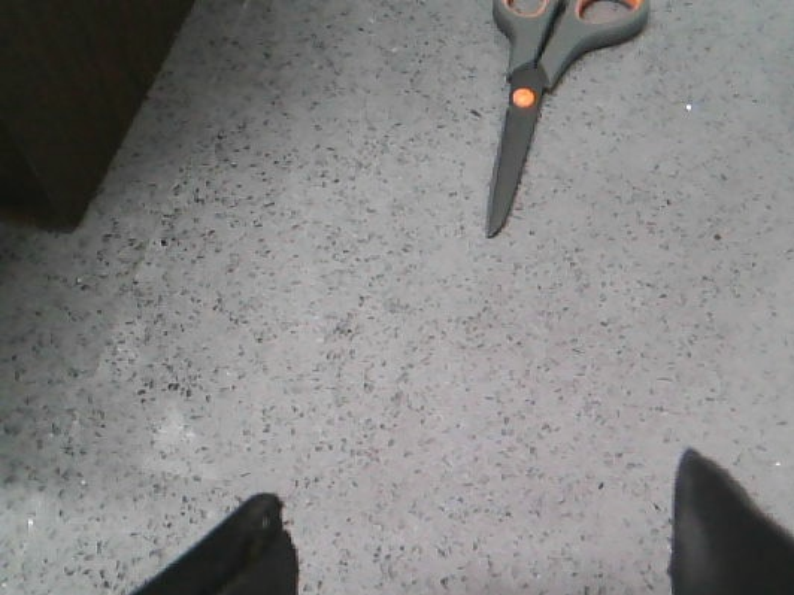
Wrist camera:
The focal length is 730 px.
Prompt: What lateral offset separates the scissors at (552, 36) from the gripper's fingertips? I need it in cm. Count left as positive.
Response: -3.6

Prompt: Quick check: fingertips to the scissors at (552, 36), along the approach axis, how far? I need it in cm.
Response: 31.3

